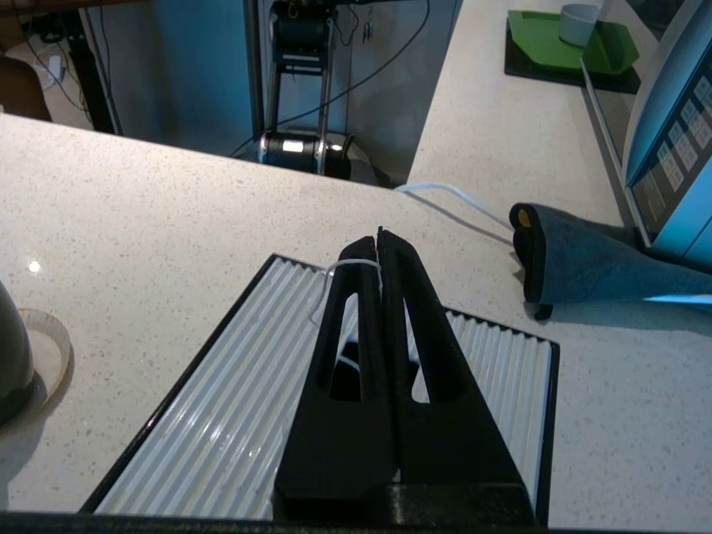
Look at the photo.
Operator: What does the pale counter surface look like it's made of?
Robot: It looks like speckled stone or a stone-like composite.
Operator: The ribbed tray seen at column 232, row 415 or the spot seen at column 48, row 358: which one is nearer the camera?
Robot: the ribbed tray
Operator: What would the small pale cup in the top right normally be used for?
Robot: Holding a drink
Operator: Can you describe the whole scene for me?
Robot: A black two-fingered gripper reaches over a speckled pale counter, with a white ridged panel edged in black beneath it. A folded dark blue cloth-like item lies on the right near a blue-lit machine or display, and a green tray with a pale cup sits behind. Black equipment and cables are visible beyond the counter, and part of a rounded dark object shows at the left edge.
